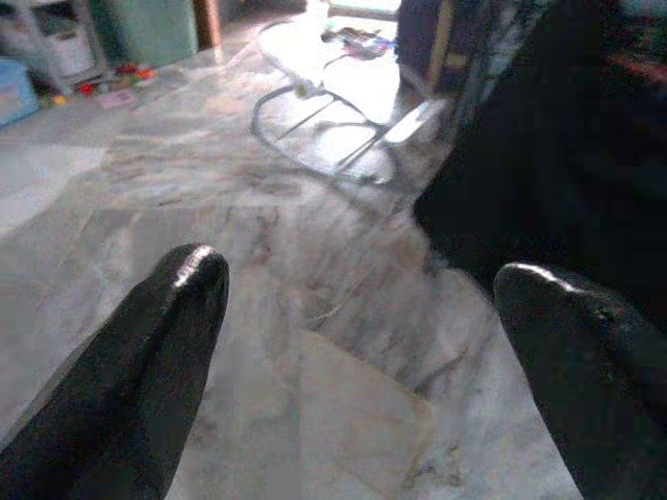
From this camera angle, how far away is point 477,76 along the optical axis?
0.900 metres

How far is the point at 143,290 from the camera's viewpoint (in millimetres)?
77

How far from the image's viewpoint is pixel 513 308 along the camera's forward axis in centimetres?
9.5

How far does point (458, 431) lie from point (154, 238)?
0.864 m

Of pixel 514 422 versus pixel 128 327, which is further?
pixel 514 422

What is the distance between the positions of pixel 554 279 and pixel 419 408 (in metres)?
0.821

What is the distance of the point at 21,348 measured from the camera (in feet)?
2.851

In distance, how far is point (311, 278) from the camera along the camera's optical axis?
1.048 meters

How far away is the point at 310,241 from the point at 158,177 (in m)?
0.544

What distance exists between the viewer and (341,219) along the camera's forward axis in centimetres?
121.3

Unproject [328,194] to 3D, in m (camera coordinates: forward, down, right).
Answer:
(1.293, -0.167, -0.029)

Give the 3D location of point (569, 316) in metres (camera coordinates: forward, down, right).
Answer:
(0.075, 0.012, 0.041)

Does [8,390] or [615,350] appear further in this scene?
[8,390]

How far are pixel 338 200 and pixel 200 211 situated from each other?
39.8cm

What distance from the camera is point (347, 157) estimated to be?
1436mm

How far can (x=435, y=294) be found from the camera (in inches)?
40.72

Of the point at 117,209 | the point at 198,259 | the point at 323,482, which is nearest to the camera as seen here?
the point at 198,259

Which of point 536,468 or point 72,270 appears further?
point 72,270

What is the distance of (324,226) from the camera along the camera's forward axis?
3.897 ft

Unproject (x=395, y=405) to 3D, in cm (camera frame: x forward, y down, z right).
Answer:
(83.5, 30.9, 11.2)

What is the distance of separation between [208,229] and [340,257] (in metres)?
0.368

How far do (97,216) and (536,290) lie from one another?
129.4cm

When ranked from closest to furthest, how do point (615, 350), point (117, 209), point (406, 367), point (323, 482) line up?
point (615, 350)
point (323, 482)
point (406, 367)
point (117, 209)
